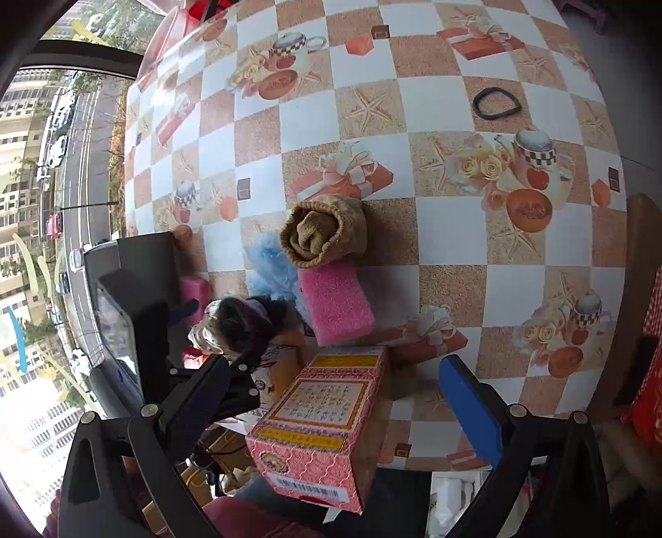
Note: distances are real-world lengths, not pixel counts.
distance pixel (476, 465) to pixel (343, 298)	310 millimetres
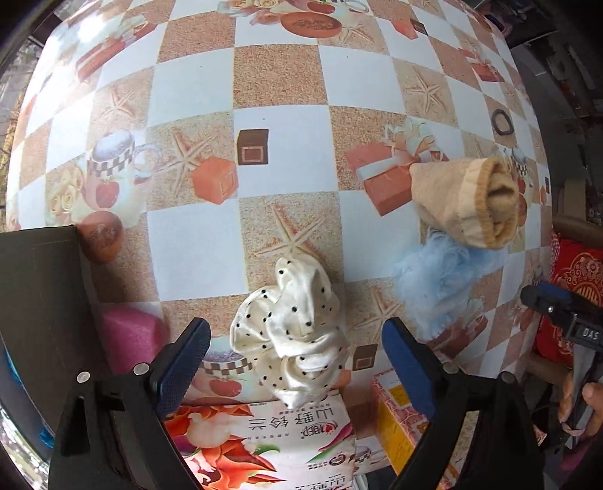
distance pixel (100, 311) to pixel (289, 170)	186 millimetres
